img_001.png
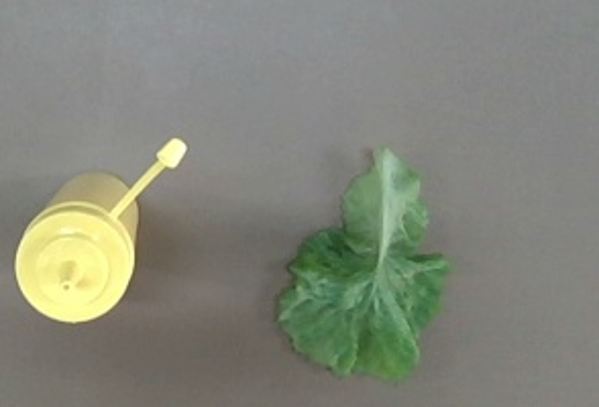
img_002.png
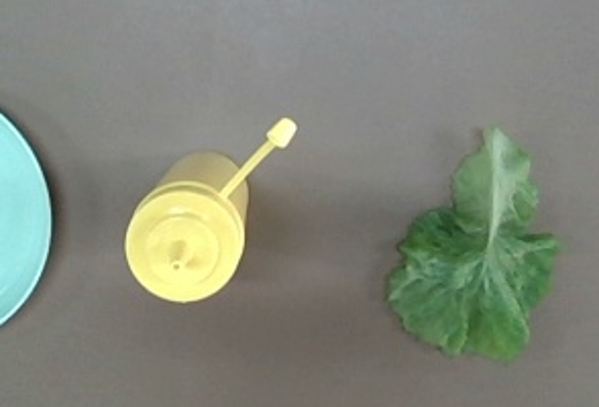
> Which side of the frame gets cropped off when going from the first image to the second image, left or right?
right
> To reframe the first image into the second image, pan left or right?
left
